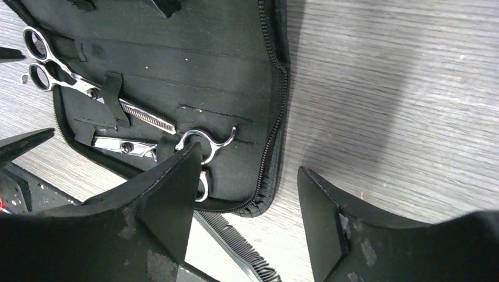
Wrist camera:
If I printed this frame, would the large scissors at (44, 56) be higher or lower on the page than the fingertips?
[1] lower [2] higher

[2]

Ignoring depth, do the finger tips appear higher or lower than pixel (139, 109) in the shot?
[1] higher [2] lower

[2]

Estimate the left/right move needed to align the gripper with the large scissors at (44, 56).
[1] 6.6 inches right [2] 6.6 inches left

[2]

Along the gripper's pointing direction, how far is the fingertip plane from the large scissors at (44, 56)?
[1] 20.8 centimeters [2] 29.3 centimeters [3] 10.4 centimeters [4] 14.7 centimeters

[3]

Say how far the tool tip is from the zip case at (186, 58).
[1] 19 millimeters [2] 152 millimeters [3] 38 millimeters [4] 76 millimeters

[4]

